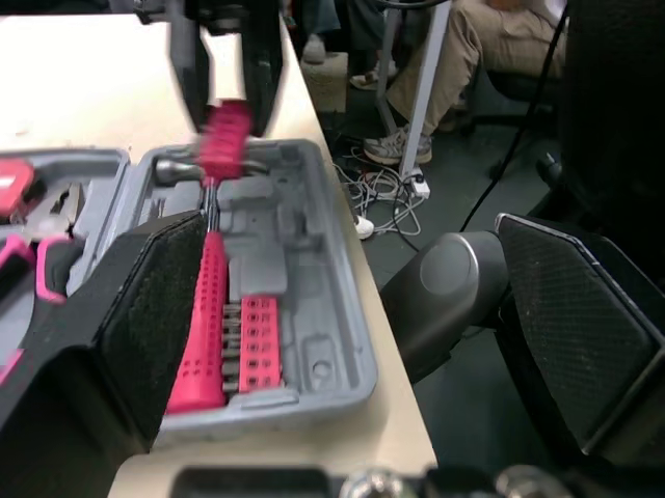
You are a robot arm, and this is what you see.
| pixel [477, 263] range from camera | 14.3 inches |
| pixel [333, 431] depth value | 6.6 inches |
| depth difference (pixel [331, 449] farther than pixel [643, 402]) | 4.1 inches |
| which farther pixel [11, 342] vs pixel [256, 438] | pixel [11, 342] |
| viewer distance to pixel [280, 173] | 11.0 inches |
